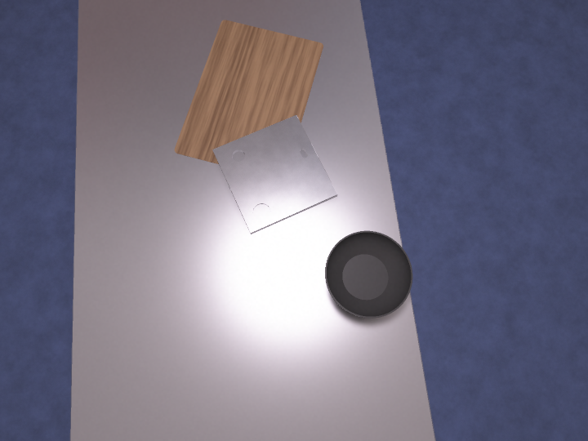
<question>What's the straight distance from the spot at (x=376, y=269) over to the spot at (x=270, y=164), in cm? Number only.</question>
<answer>25.7</answer>
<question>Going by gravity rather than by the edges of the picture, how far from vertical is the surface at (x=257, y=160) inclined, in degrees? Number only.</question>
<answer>90</answer>
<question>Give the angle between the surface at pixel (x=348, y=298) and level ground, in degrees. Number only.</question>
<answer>32</answer>
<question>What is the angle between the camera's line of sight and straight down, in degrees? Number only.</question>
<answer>16</answer>
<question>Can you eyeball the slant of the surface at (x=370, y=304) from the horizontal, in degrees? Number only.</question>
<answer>30</answer>
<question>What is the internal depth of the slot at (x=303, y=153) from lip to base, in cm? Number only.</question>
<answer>0.8</answer>
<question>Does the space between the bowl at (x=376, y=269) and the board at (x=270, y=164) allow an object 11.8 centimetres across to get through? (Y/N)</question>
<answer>N</answer>
